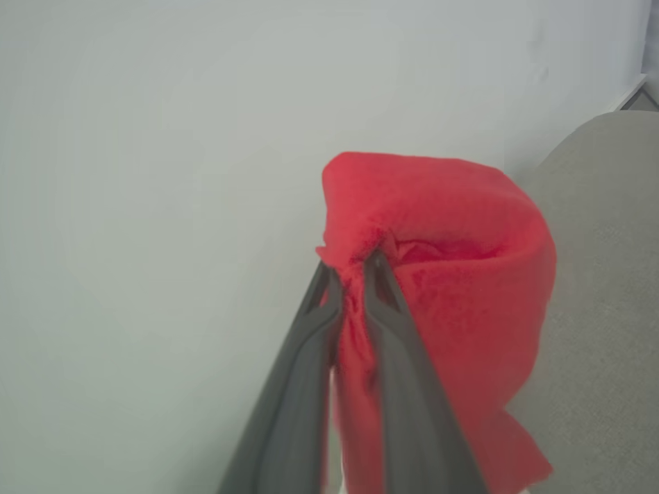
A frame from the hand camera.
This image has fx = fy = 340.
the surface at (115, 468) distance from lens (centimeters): 60
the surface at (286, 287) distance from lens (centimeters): 56
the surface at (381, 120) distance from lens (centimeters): 49
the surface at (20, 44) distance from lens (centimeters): 30
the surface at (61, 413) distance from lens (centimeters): 50
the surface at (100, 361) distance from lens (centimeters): 49
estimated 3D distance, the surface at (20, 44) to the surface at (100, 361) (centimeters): 38
